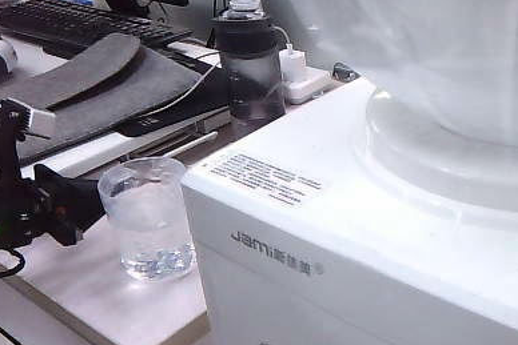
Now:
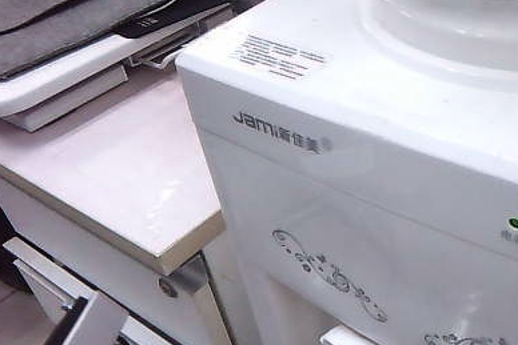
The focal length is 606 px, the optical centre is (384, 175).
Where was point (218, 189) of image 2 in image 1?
[207, 296]
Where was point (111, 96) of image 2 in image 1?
hidden
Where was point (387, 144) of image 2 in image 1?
[376, 274]
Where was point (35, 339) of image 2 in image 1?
out of view
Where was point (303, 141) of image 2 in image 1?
[296, 264]
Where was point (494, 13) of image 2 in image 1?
[477, 155]
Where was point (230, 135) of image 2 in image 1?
[226, 251]
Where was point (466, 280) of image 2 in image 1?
out of view
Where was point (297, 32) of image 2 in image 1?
[295, 158]
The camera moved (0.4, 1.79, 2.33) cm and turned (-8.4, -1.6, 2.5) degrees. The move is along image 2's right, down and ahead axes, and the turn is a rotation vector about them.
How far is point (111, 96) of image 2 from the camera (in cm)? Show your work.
Same point in image 1: hidden, so can't triangulate
Depth by eye ≈ 71.3 cm
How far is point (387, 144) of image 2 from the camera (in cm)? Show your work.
Same point in image 1: (376, 274)
Lens distortion: small
Without the rotation = (376, 274) rotated by (8.4, 1.6, -2.5) degrees = (395, 184)
Parallax in y = 184 − 144 = 40 px
Pixels from centre = 184 − 175 = 9 px
Depth = (focal length × move down − pixels from centre × move ahead) / parallax = (606 × 1.79 − 9 × 2.33) / 40 = (1084.74 − 20.97) / 40 = 1063.77 / 40 = 26.6 cm
